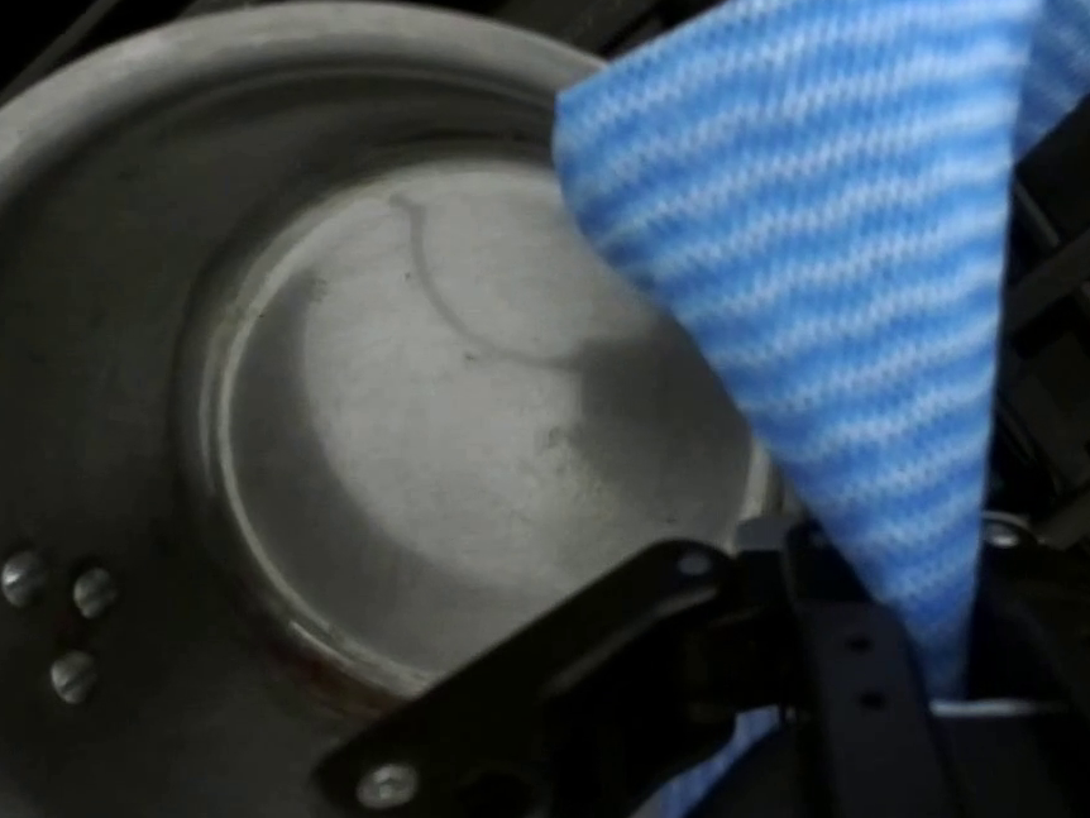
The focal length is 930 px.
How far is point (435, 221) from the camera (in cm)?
18.7
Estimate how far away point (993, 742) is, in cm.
9.1
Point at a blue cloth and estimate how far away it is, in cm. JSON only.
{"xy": [823, 211], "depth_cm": 10.8}
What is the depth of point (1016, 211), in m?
0.212
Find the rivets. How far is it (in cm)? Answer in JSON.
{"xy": [94, 591], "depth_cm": 16.5}
